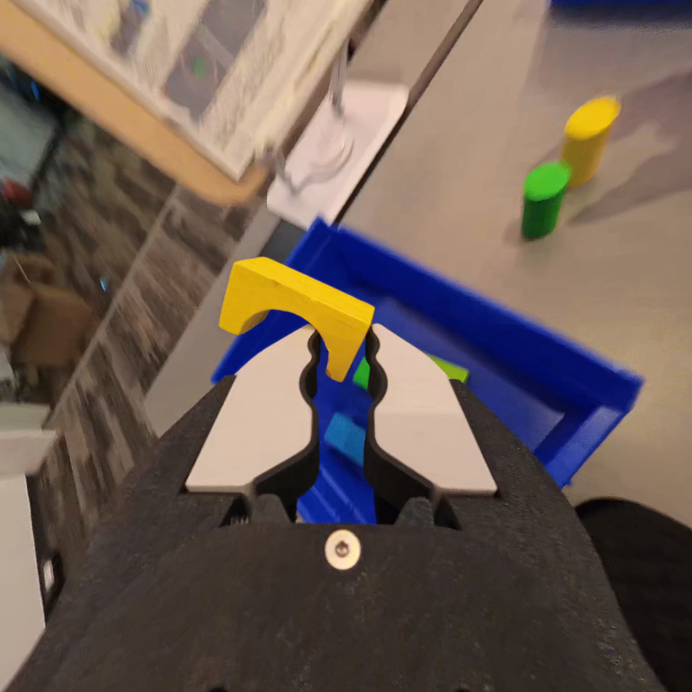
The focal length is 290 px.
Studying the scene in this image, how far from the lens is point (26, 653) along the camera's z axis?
5.344 feet

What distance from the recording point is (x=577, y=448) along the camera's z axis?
7.86 inches

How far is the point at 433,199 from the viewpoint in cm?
35.2

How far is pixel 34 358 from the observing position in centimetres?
243.5

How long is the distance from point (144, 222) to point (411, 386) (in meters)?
3.13

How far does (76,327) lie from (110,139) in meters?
2.52

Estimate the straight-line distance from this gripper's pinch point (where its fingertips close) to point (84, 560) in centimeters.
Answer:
11.3

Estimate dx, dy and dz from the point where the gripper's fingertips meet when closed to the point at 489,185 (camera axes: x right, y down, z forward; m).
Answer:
(0.160, -0.171, 0.179)

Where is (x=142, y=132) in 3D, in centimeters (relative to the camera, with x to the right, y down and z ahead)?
(-18.3, -19.2, 26.1)

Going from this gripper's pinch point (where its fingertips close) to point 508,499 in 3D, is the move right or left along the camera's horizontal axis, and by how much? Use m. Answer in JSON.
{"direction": "right", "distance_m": 0.035}

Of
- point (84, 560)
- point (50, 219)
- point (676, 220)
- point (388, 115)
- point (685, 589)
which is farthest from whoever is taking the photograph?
point (50, 219)

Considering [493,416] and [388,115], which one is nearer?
[493,416]

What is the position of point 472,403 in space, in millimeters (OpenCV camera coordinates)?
(37, 17, 86)

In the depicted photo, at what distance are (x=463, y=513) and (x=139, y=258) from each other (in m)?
2.97

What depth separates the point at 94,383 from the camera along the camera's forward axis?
229.3 centimetres

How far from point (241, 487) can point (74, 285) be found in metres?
4.11

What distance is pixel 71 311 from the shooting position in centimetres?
249.5

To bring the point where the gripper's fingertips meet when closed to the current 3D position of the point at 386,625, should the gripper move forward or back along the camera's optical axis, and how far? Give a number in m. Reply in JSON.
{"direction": "back", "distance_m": 0.103}

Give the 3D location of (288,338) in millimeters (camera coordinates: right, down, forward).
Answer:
(-23, -3, 114)

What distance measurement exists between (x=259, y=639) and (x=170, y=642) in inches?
0.47

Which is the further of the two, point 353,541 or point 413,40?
point 413,40

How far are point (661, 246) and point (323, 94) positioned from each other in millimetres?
663

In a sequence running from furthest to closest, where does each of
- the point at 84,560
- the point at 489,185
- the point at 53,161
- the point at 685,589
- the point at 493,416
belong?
the point at 53,161 → the point at 489,185 → the point at 685,589 → the point at 493,416 → the point at 84,560

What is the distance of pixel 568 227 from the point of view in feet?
0.91

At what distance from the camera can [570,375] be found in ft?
0.66

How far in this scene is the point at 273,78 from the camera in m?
0.28

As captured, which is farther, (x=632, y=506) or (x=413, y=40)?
(x=413, y=40)
